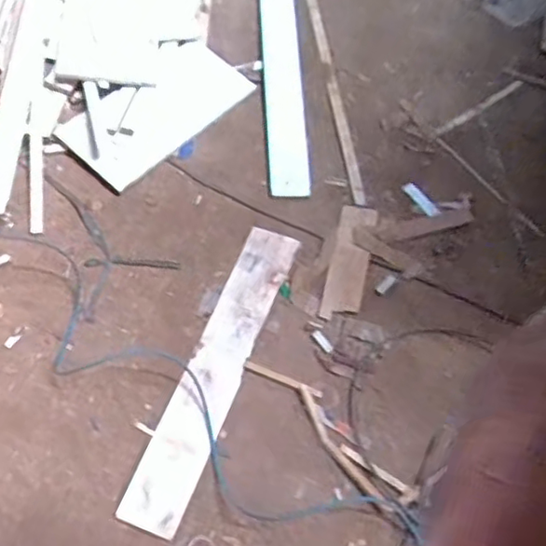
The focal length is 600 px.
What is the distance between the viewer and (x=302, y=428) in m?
1.564

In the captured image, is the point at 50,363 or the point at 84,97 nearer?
the point at 50,363

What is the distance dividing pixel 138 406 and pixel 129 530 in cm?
30.5

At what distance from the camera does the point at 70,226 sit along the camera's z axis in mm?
1876

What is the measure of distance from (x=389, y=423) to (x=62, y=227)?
1.125 meters

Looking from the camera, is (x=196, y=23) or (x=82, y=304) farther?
(x=196, y=23)

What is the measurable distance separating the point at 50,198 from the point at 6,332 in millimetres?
446

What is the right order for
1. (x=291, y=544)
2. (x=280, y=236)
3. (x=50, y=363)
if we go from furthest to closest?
1. (x=280, y=236)
2. (x=50, y=363)
3. (x=291, y=544)

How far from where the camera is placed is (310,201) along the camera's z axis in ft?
6.184

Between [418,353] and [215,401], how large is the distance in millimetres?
571

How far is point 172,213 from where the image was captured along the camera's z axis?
189.5 cm

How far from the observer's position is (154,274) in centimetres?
177.1

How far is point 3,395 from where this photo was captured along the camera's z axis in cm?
163.3

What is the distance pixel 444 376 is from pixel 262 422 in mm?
509

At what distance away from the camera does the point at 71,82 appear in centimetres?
204.6

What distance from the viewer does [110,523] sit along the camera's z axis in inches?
57.43

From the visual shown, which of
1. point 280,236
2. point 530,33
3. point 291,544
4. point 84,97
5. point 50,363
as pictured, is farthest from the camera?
point 530,33

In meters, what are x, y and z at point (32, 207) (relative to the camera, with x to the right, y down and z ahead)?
(-0.740, -0.202, 1.861)

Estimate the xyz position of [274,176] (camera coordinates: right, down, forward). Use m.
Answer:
(0.004, -0.305, 1.913)

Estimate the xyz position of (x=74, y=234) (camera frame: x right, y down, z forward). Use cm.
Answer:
(-59.2, -11.5, 180.2)

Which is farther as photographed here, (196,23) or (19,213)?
(196,23)

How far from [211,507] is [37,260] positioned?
0.868 m

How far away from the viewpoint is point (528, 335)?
1732 mm
